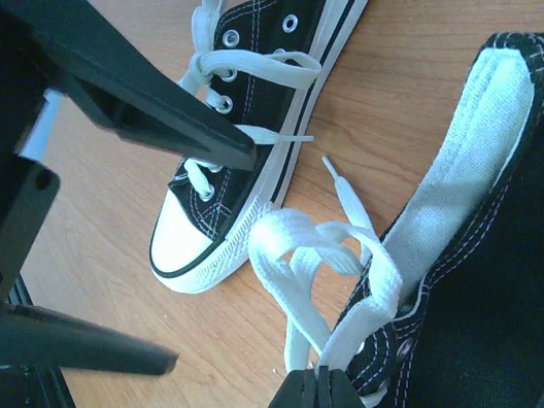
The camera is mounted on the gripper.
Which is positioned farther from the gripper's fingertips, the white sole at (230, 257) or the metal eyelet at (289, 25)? the metal eyelet
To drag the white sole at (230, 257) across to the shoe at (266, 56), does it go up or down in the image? up
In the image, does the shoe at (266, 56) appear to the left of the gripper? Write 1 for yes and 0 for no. 1
